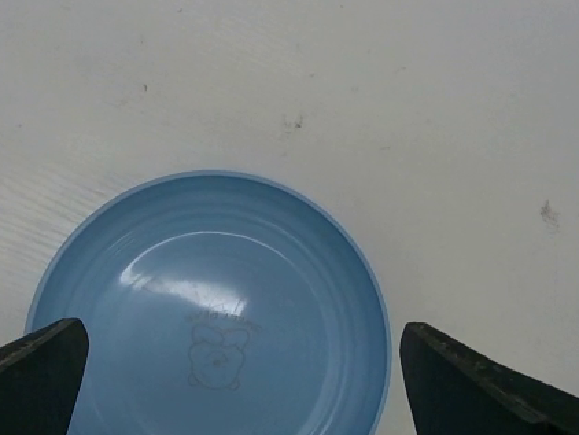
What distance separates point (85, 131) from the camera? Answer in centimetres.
30.4 cm
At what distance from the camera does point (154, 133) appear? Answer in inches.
12.4 in
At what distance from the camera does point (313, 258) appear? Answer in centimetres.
31.8 cm
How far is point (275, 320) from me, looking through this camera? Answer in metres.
0.310 m
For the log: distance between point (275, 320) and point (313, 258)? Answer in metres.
0.043 m
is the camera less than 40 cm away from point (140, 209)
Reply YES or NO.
YES
